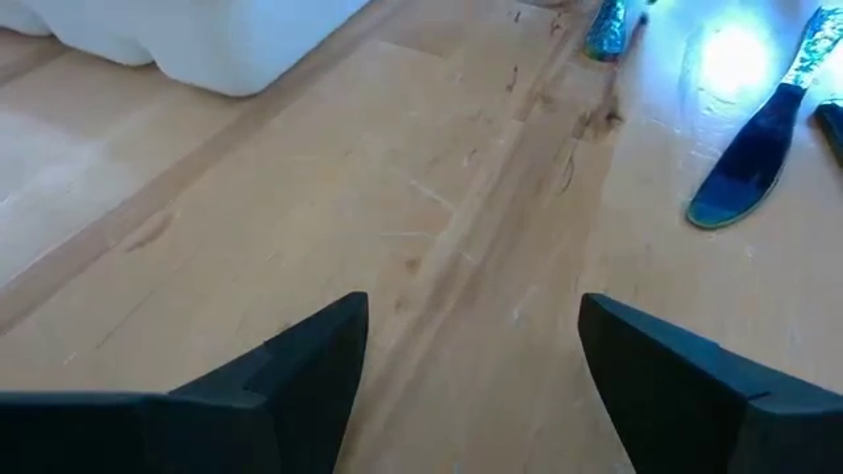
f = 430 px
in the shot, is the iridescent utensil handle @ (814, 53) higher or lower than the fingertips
Higher.
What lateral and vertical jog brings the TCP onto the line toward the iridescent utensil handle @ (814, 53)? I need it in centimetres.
Right: 19.3 cm, then up: 7.2 cm.
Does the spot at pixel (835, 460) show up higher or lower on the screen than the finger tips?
Lower.
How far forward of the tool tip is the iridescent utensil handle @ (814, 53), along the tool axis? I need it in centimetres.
Around 14.6 cm.
